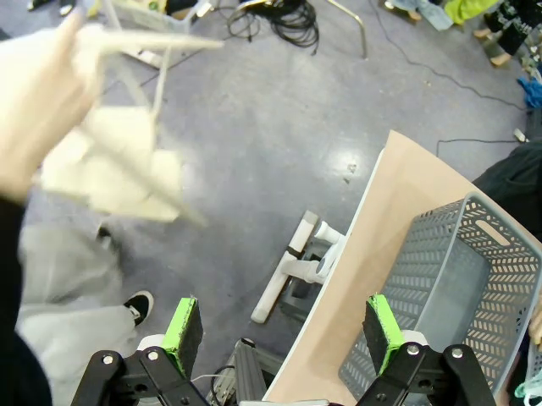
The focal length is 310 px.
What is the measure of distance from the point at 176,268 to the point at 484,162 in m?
1.77

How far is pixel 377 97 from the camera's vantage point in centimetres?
144.5

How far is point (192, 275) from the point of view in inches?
47.43

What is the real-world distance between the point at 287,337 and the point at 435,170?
99.5 cm

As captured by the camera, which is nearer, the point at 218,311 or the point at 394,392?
the point at 394,392

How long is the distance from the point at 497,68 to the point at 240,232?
2207 mm

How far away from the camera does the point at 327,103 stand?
139.4 centimetres

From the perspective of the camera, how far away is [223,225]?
1249 millimetres

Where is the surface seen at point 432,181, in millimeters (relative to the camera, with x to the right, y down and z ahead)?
(262, -41, 454)

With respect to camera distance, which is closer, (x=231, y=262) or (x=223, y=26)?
(x=231, y=262)

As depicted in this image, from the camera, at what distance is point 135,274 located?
1.18m

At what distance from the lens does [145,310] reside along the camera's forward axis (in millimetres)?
1103

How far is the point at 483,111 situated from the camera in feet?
5.18

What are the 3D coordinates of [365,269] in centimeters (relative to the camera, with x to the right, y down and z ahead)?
(13.3, 9.0, 41.9)

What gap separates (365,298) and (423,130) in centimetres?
135.7

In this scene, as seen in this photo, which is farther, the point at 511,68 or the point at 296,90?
the point at 511,68

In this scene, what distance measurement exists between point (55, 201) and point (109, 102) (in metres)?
0.53

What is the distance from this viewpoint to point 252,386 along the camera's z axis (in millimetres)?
707

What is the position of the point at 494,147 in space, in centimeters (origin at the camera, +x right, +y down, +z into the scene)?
(139.8, -37.3, 155.0)

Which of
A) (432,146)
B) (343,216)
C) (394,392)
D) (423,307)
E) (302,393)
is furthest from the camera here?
(432,146)

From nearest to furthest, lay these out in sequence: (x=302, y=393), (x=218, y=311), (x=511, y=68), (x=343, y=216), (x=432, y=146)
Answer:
(x=302, y=393)
(x=218, y=311)
(x=343, y=216)
(x=432, y=146)
(x=511, y=68)

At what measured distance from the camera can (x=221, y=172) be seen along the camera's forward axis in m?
1.28

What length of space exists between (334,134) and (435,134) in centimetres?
61.6
